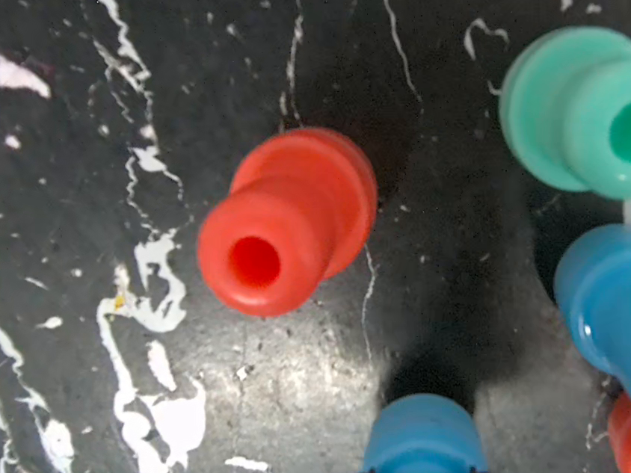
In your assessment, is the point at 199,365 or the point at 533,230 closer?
the point at 533,230

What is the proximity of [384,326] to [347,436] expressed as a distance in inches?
1.15

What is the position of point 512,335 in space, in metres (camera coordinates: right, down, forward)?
(0.045, 0.021, 0.108)

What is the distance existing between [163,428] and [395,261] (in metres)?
0.07

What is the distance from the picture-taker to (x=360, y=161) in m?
0.10

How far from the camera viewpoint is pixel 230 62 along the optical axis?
10.5 centimetres

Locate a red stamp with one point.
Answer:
(280, 225)

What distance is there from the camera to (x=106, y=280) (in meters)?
0.13

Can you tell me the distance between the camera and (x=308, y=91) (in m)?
0.10

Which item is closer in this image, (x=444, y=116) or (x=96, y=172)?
(x=444, y=116)

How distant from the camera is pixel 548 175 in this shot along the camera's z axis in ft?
0.27

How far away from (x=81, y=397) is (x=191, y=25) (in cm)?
8.7

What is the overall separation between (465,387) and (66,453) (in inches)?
3.94

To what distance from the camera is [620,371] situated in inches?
2.92

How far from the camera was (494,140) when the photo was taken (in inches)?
3.80

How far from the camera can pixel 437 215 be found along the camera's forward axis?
0.341 ft

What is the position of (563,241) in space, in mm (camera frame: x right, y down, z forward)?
(53, 1, 99)

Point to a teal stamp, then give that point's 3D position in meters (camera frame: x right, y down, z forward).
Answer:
(597, 113), at (0.035, -0.014, 0.057)
